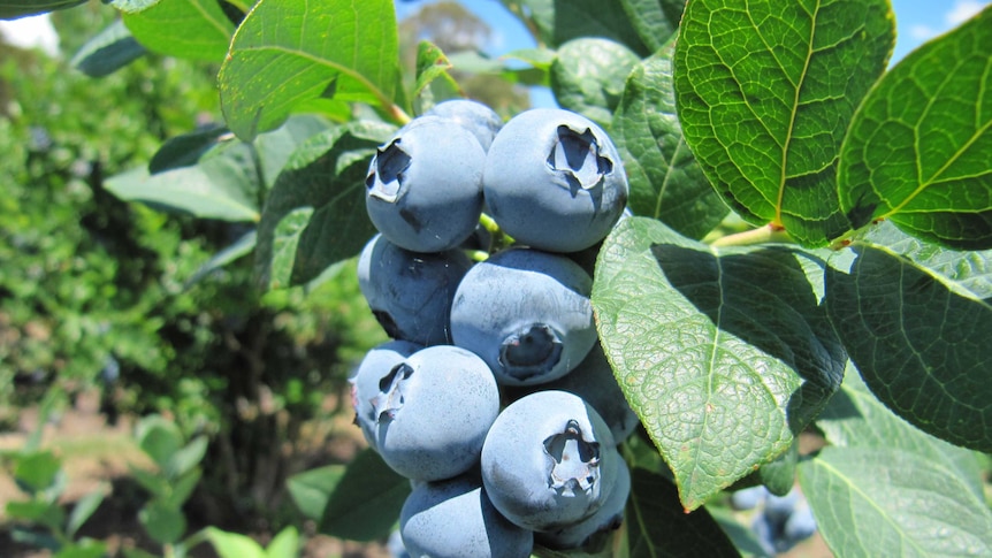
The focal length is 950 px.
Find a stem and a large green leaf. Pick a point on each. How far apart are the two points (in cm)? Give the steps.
Stem: pixel (754, 237), depth ≈ 12.6 cm
Large green leaf: pixel (715, 349), depth ≈ 10.0 cm
Offset across the image ≈ 1.7 cm
Depth offset = 12.6 - 10.0 = 2.6 cm
Total distance = √(offset across the image² + depth offset²) = √(1.7² + 2.6²) = 3.1 cm
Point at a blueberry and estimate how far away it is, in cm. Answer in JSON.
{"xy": [555, 181], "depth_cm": 11.0}
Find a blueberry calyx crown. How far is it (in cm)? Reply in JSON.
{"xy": [572, 460], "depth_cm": 10.9}
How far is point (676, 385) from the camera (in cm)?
9.6
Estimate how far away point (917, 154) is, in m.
0.093
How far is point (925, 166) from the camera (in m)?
0.094
